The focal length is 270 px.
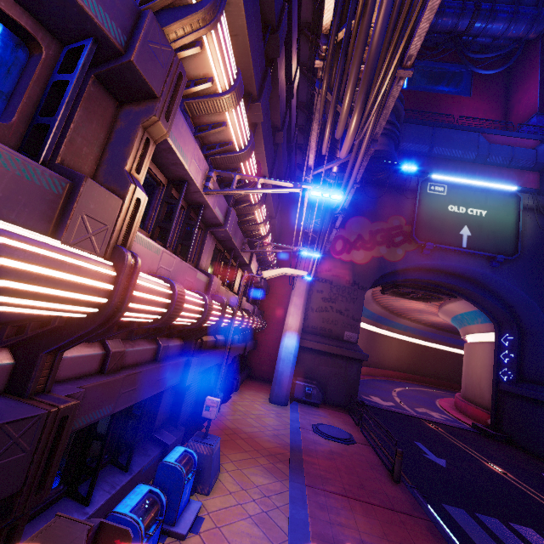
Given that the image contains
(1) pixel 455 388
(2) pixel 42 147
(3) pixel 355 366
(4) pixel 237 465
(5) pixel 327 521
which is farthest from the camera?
(1) pixel 455 388

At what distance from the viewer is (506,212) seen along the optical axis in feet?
68.5

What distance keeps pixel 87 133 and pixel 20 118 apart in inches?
24.9

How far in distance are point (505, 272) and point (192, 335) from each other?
2369 cm

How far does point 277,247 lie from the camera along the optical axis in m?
24.4

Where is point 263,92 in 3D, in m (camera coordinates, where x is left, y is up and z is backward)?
(0.31, 6.25, -9.45)

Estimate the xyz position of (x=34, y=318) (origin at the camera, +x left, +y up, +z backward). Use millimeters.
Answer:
(2566, -500, -2938)

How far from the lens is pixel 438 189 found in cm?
2167

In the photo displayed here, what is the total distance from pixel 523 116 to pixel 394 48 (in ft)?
139

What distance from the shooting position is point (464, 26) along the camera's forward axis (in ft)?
106

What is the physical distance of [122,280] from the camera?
324cm

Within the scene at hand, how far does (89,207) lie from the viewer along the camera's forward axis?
293cm

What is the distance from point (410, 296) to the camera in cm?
3023

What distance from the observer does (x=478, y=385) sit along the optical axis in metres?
27.1

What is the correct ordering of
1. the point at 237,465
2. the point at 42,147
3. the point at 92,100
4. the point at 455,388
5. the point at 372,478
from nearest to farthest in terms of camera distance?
1. the point at 42,147
2. the point at 92,100
3. the point at 237,465
4. the point at 372,478
5. the point at 455,388

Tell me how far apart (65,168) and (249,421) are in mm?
12430

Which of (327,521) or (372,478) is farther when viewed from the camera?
(372,478)

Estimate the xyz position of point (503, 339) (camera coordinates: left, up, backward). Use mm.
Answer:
(-20131, -5873, -23641)

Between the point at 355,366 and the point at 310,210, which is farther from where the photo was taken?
the point at 355,366

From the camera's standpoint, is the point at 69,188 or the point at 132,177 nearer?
the point at 69,188

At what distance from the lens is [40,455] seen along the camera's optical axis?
9.34 feet

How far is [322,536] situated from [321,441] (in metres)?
5.97

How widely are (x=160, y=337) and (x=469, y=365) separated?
3503 cm
